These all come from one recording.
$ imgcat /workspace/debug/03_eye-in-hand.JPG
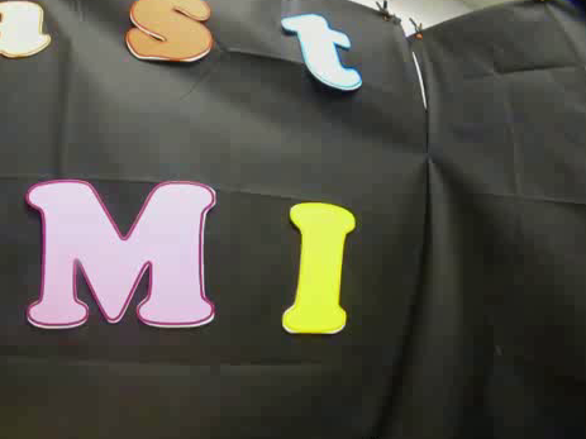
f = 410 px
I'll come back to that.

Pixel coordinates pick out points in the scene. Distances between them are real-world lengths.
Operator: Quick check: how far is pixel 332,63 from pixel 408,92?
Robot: 27.2cm
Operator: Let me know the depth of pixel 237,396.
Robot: 80.1cm
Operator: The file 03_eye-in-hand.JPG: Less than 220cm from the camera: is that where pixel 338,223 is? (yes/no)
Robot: yes
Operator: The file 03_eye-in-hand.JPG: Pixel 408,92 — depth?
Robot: 122.6cm
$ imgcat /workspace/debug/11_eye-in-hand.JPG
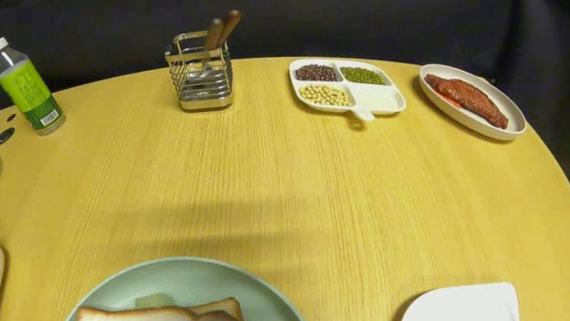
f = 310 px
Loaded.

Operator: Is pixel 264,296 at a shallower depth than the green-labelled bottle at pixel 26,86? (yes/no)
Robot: yes
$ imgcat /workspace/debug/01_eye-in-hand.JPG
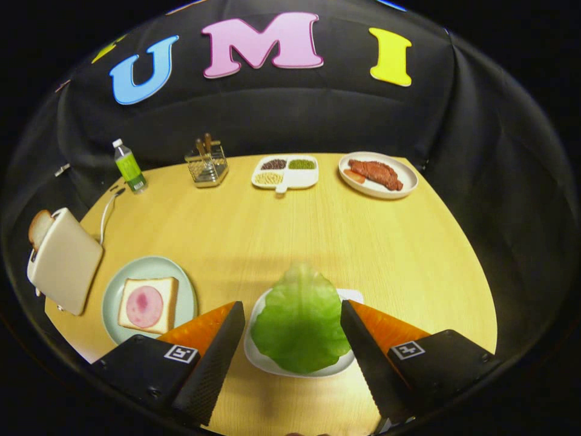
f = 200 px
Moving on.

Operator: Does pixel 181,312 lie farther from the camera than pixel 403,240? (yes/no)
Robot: no
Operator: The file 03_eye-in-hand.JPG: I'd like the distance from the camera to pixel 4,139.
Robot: 69.6cm
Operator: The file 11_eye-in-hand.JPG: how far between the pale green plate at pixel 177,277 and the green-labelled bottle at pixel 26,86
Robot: 42.4cm
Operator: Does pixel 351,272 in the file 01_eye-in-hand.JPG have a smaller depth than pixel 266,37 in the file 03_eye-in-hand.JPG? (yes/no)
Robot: yes
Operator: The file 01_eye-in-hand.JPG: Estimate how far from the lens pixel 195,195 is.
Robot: 47.0cm
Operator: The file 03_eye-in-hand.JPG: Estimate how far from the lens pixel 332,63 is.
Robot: 111.4cm
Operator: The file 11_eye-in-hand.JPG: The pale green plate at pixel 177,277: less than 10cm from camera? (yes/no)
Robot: no
